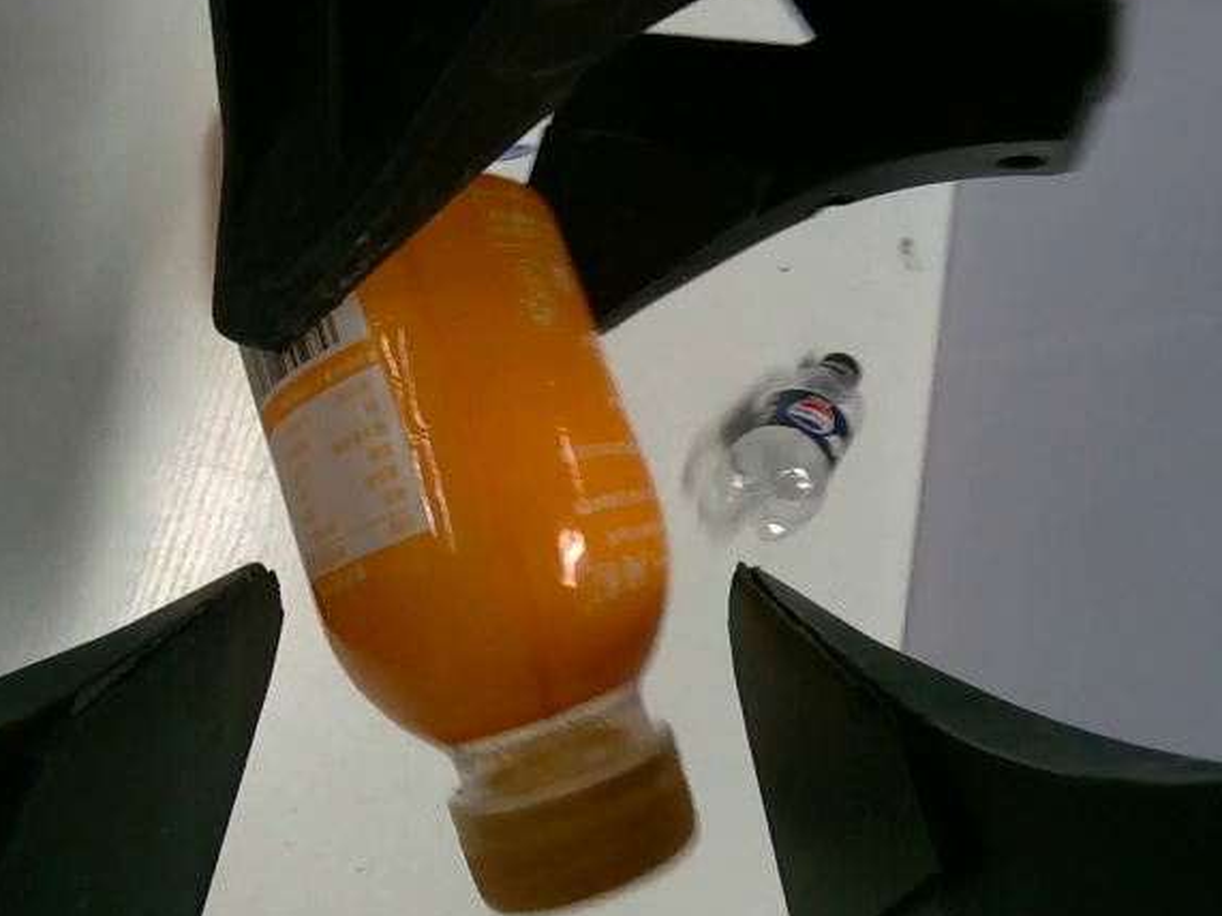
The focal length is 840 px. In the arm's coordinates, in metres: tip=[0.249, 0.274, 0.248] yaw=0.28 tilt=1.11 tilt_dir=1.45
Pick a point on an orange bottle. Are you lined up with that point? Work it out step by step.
Orange bottle: pixel (463, 469)
Going straight down, the gripper lands at: (502, 585)
Offset right in the picture ≈ -0.021 m
Offset up in the picture ≈ 0.017 m
Picture right, in the arm's axes = (cos(yaw), sin(yaw)) = (cos(0.28), sin(0.28)) = (0.961, 0.276)
Picture up, in the arm's axes = (-sin(yaw), cos(yaw)) = (-0.276, 0.961)
Move = offset right × picture right + offset up × picture up = -0.021 × (0.961, 0.276) + 0.017 × (-0.276, 0.961) = (-0.025, 0.011) m
Goal = tip + move = (0.249, 0.274) + (-0.025, 0.011) = (0.224, 0.285) m
Distance to move = √((-0.025)² + 0.011²) = 0.027 m
Lined up (within 0.02 m)? 0.027 ≥ 0.02, so no
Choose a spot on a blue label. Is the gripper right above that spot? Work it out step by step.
Blue label: pixel (810, 414)
Going straight down, the gripper lands at: (502, 585)
Offset right in the picture ≈ 0.343 m
Offset up in the picture ≈ 0.092 m
Picture right, in the arm's axes = (cos(yaw), sin(yaw)) = (cos(0.28), sin(0.28)) = (0.961, 0.276)
Picture up, in the arm's axes = (-sin(yaw), cos(yaw)) = (-0.276, 0.961)
Move = offset right × picture right + offset up × picture up = 0.343 × (0.961, 0.276) + 0.092 × (-0.276, 0.961) = (0.304, 0.183) m
Goal = tip + move = (0.249, 0.274) + (0.304, 0.183) = (0.553, 0.457) m
Distance to move = √(0.304² + 0.183²) = 0.355 m
Lined up (within 0.02 m)? 0.355 ≥ 0.02, so no
